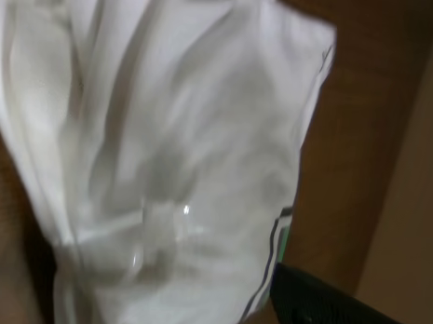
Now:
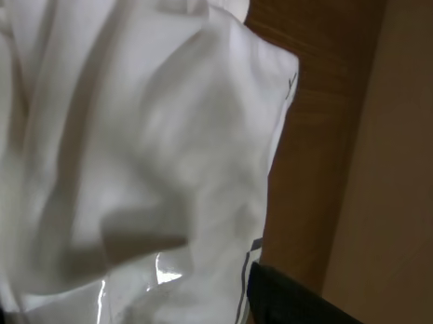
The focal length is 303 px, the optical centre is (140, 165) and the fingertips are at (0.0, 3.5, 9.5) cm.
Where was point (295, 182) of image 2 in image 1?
[334, 167]
